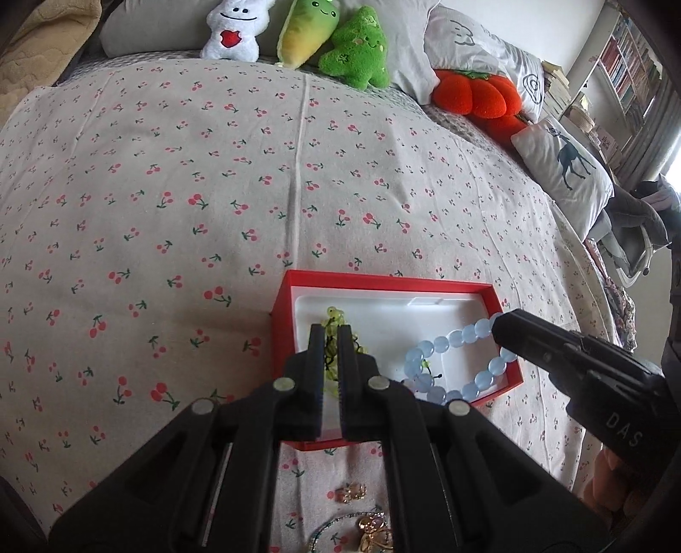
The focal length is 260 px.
Input: Ranking point 349,252 and point 310,275 by distance from the camera, which comes out farther? Tell me briefly.
Output: Point 349,252 lies farther out.
Input: is point 167,219 nearer to camera compared to point 349,367
(Y/N)
Output: N
Input: What distance is point 502,182 from the camera at? Round it. Tell me briefly.
Output: Looks like 42 cm.
Input: Depth estimate for point 223,343, please. Round it. Tell me briefly.
Output: Around 15 cm.
Input: What depth would a depth sensor at the camera report for point 378,76? Round it. Tell me briefly.
Output: Somewhere near 44 cm.
